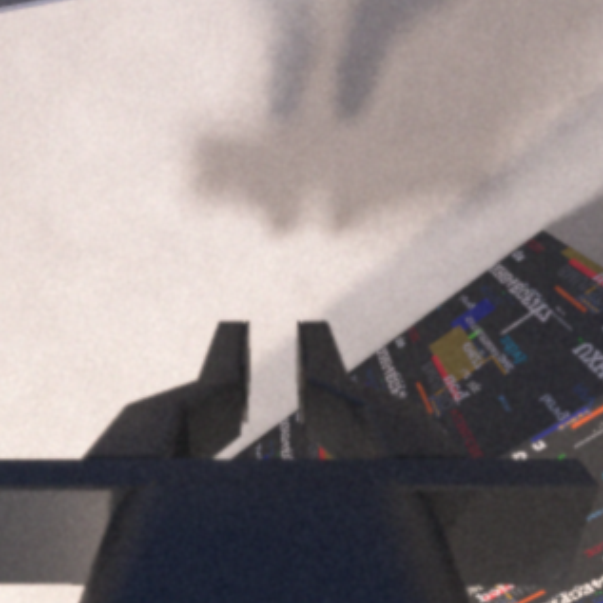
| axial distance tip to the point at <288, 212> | 6.2 centimeters |
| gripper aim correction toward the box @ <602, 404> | 8.6 centimeters to the right, 1.1 centimeters down |
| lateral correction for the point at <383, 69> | right |
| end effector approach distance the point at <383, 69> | 6.0 centimeters |
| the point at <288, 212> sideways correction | 0.6 centimeters to the right |
